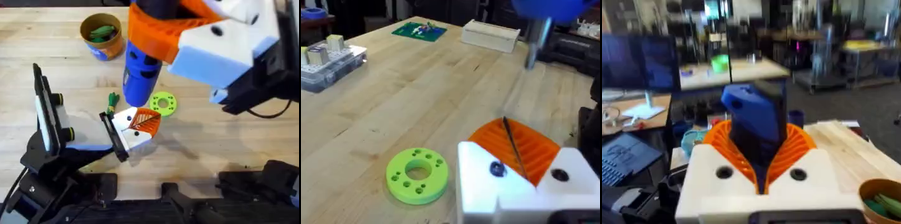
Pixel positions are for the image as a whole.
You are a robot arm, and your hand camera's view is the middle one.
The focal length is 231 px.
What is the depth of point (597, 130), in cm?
40.4
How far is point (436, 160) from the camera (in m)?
0.356
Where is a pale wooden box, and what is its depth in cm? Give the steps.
Pixel: (491, 33)
Edges: (462, 30), (516, 41)
Size in pixels = √((516 − 462)² + (41 − 30)²) = 55 px
True size ≈ 20.2 cm
Depth = focal length × true size ÷ size in pixels = 231 × 20.2 ÷ 55 = 84.8 cm
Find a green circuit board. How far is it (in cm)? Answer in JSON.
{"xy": [419, 30], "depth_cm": 95.8}
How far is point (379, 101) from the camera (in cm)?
51.0
